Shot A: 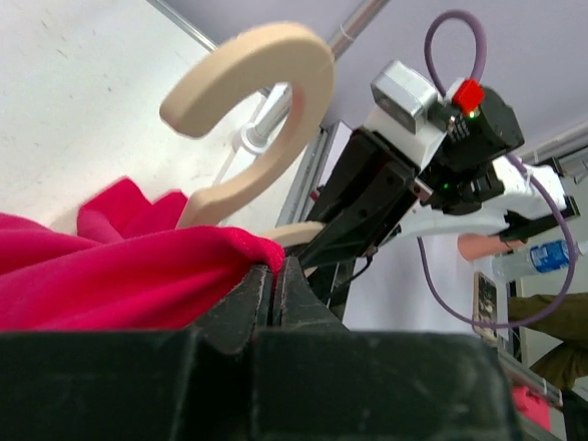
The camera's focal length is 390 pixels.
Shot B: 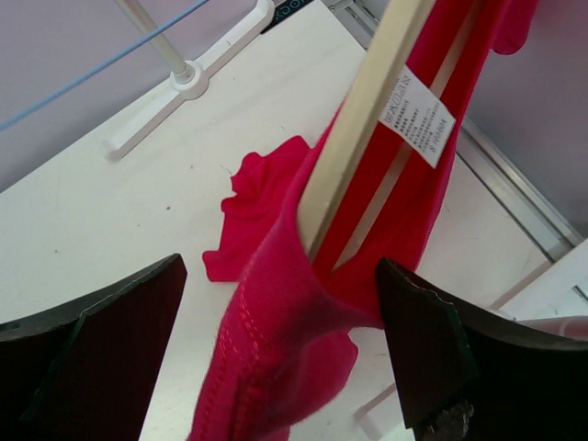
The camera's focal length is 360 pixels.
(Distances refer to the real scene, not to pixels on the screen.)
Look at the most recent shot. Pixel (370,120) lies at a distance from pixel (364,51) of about 51.4 centimeters.
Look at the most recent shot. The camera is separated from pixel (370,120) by 11.0 centimeters.
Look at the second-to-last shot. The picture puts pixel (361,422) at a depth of 3.0 centimeters.
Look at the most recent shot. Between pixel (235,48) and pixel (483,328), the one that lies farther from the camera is pixel (235,48).
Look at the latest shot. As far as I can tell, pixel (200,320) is 50.8 centimeters from the camera.
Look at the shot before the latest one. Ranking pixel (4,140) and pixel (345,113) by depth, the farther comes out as pixel (345,113).
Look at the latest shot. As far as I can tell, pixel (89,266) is 56.9 centimeters from the camera.
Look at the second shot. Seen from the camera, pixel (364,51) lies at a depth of 55.7 centimeters.
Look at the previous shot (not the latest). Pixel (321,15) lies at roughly 64.6 centimeters from the camera.
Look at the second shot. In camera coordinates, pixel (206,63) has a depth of 59.0 centimeters.
